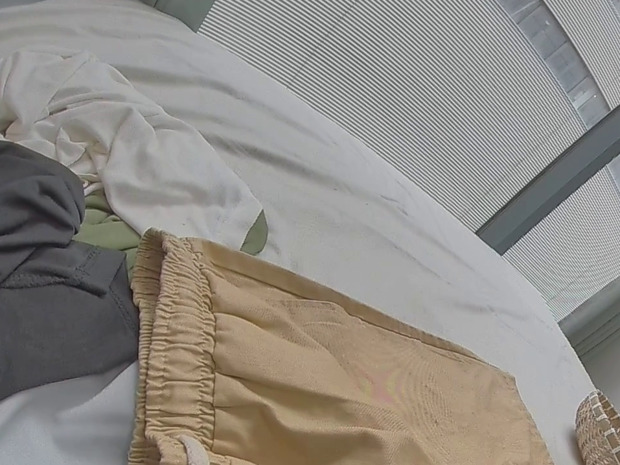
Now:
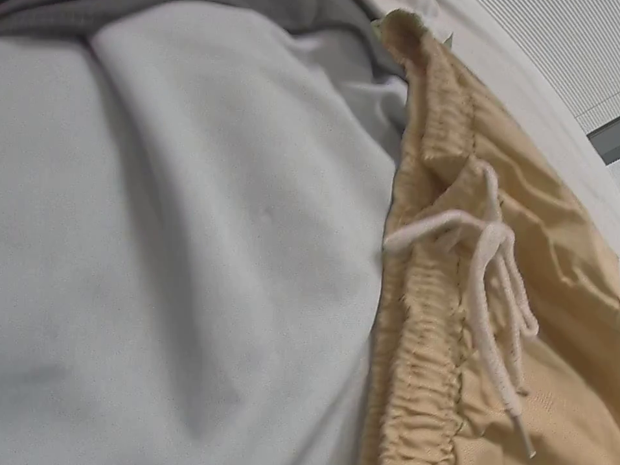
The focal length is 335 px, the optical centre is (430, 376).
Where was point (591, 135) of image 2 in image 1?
[482, 227]
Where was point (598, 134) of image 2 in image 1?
[493, 223]
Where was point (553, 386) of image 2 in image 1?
out of view
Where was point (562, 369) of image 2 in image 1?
out of view
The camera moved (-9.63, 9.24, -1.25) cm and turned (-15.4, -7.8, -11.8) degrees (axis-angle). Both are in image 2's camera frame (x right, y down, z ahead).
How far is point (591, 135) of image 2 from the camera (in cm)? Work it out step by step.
Match in image 1: (482, 227)
Lens distortion: too large to triangulate
Depth ~ 116.8 cm
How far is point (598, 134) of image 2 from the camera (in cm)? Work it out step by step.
Match in image 1: (493, 223)
Lens distortion: too large to triangulate
Depth ~ 114.4 cm
